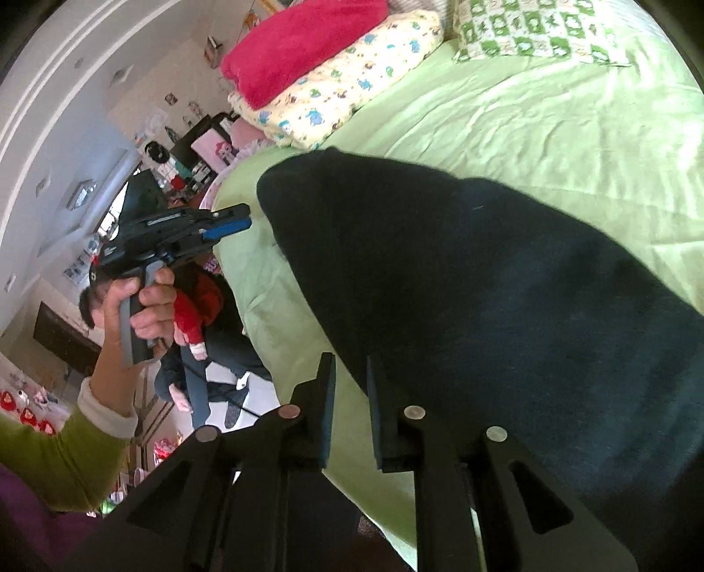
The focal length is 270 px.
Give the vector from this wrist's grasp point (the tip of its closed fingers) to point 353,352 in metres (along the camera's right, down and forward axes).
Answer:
(0.002, 0.003, 0.035)

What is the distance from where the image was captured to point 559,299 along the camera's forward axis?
0.105 metres

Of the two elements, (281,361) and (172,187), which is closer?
(281,361)

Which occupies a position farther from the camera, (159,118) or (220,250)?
(159,118)

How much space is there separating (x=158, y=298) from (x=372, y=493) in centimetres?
24.6

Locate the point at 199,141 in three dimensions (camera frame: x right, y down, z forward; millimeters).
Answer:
(-988, -972, 1392)

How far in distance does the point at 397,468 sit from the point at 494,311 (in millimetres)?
95

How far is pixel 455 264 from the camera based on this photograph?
0.493ft

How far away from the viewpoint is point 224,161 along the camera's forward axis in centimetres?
151.0

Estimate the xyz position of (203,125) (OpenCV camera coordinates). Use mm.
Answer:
(-1366, -1521, 1911)

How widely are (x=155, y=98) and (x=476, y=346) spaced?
3.214 m

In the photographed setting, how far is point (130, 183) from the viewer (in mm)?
211

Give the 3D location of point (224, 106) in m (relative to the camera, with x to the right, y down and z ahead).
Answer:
(-1.265, -1.850, 2.064)

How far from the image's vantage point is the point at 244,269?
0.348m

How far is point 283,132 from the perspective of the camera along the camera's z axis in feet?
1.411

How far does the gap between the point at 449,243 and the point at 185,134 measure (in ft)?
9.716

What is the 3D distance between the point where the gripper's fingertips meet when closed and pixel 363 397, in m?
0.048

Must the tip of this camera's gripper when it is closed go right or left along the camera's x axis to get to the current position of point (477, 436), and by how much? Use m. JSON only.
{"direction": "right", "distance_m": 0.038}

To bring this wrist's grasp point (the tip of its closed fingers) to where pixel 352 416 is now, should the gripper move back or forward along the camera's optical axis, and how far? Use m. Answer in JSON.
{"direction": "forward", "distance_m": 0.032}

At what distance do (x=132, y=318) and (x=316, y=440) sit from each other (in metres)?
0.242

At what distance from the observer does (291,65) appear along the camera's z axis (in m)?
0.385

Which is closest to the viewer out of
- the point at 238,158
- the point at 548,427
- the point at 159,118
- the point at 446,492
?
the point at 446,492

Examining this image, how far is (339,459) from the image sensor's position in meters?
0.152

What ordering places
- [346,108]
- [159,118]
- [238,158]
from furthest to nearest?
1. [159,118]
2. [238,158]
3. [346,108]

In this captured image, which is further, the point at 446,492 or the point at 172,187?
the point at 172,187

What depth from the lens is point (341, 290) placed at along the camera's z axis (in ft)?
0.617

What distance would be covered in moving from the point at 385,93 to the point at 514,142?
361mm
